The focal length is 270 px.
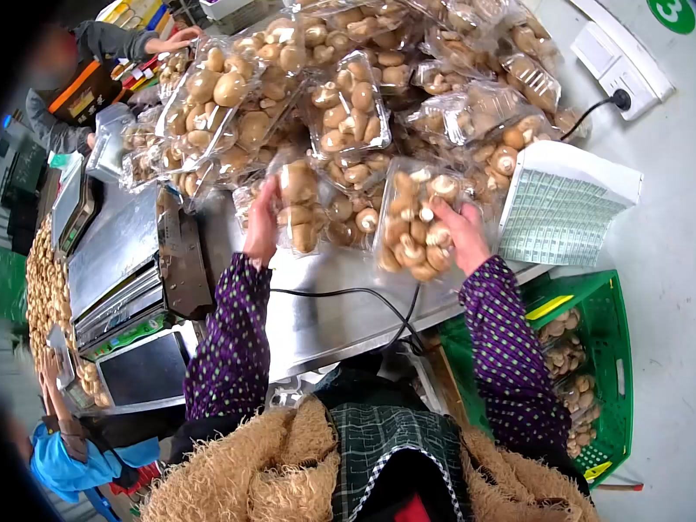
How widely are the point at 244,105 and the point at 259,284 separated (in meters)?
0.313

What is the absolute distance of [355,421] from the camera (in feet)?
0.881

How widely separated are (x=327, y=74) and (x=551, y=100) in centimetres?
36.7

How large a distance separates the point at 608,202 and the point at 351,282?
541mm

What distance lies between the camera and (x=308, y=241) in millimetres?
411

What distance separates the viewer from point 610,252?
14.81 inches

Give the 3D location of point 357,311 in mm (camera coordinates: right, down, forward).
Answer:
(18, 100, 523)

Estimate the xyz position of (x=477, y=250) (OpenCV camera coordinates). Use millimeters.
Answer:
(177, -15, 339)

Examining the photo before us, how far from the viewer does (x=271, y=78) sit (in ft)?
1.163

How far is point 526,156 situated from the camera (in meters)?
0.320

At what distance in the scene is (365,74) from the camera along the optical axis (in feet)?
1.122

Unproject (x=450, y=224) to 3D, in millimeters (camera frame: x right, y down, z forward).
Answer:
(140, -51, 345)

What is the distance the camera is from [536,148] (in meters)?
0.305

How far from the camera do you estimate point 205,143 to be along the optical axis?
0.331 meters

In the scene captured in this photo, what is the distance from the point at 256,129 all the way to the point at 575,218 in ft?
2.055

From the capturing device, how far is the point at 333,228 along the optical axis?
0.496 meters

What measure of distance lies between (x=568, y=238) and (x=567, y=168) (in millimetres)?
194
